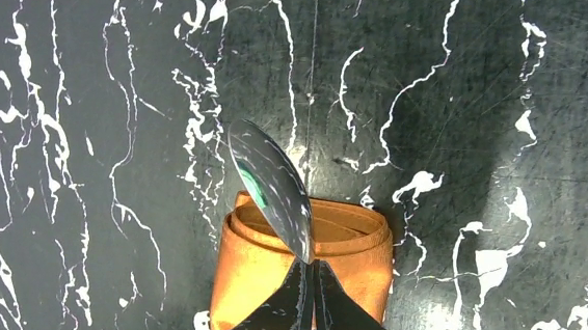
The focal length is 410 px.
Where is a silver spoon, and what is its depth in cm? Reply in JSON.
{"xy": [270, 179], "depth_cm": 11.4}
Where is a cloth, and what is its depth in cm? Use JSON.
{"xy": [351, 236], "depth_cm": 17.4}
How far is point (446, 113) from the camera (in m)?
0.172
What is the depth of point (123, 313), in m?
0.251
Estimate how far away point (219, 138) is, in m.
0.205
